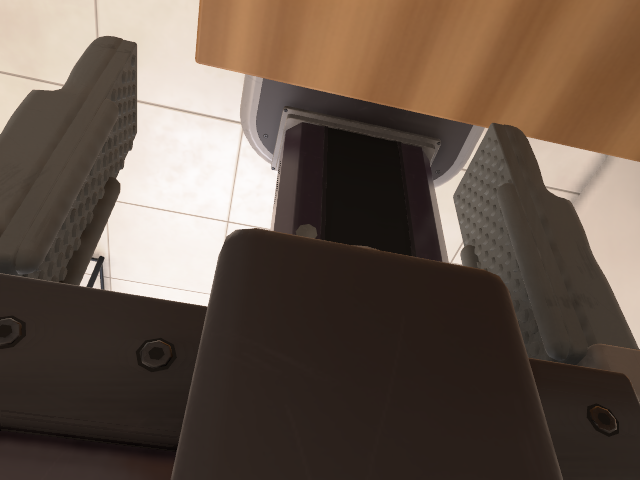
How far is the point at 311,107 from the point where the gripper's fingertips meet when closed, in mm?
750

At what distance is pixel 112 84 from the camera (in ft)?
0.405

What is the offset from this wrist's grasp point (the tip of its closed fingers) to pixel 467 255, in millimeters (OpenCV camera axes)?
(41, 36, -9)

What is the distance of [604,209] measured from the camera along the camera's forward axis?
120.8 centimetres

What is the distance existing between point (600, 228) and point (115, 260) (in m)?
1.214

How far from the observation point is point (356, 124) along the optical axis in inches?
35.23

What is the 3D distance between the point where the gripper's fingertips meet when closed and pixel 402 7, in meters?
0.116

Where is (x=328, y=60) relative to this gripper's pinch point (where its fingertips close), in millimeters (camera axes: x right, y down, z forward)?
(6, -52, 103)

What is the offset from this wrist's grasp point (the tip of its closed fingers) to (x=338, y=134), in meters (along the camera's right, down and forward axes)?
(0.032, -0.136, 0.723)

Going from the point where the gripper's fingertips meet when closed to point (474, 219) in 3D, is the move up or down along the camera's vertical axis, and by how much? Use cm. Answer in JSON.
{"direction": "down", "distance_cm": 2.6}

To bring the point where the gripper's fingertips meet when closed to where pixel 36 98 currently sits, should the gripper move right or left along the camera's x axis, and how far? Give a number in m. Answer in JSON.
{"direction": "left", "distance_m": 0.055}

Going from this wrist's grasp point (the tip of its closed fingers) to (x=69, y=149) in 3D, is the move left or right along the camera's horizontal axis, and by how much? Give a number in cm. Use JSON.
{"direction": "left", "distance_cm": 4.5}

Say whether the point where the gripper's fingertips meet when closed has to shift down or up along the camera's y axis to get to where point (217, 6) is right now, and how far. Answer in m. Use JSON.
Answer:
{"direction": "up", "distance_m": 0.070}

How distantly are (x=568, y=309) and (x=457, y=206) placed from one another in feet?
0.211

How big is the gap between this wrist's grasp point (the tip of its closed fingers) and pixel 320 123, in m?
0.744

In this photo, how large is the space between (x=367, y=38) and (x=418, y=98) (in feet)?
0.132

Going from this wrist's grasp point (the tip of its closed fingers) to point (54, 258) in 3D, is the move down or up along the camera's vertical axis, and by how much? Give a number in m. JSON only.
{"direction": "down", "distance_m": 0.035}

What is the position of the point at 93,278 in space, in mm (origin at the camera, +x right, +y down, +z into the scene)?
(-592, 101, 1446)

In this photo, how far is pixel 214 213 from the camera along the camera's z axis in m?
1.382

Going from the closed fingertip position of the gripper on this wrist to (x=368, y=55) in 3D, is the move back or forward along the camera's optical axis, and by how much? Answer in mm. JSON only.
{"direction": "forward", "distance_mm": 101}
